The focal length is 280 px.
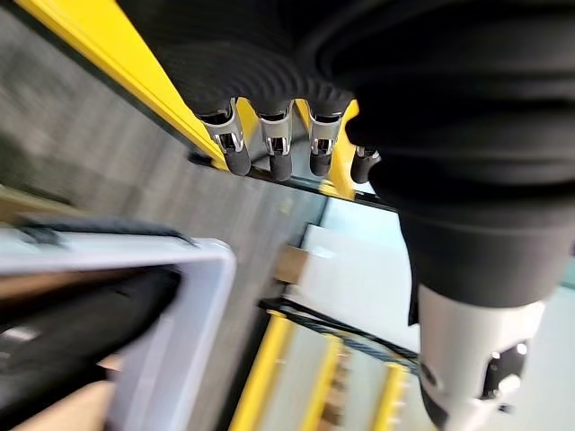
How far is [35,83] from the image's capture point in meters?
0.509

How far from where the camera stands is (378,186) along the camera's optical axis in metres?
0.070

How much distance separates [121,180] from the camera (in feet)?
2.257

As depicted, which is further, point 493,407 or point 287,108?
point 287,108

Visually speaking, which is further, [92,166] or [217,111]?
[92,166]

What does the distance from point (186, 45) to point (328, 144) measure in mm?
99

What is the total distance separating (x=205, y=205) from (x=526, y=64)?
957mm

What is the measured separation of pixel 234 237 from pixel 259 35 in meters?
1.077

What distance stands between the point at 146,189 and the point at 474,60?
0.830 metres

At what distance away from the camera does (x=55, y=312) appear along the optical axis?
0.264m

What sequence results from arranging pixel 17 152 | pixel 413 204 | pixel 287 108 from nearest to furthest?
1. pixel 413 204
2. pixel 287 108
3. pixel 17 152

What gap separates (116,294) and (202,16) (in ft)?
1.108

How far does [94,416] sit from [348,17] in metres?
0.546

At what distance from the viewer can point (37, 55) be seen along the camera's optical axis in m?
0.500

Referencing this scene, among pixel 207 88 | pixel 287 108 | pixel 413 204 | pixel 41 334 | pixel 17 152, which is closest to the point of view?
pixel 413 204

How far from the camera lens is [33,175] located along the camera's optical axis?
0.541m

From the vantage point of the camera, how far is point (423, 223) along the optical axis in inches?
2.45

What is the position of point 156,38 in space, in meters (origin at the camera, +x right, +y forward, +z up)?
(-0.033, 0.068, 0.047)

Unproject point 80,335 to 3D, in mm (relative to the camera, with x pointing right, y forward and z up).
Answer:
(-229, 302, -111)

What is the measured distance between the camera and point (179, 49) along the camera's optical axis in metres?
0.071

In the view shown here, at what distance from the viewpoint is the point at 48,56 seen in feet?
1.684

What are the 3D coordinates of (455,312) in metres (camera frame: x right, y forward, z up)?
(0.041, 0.071, -0.020)
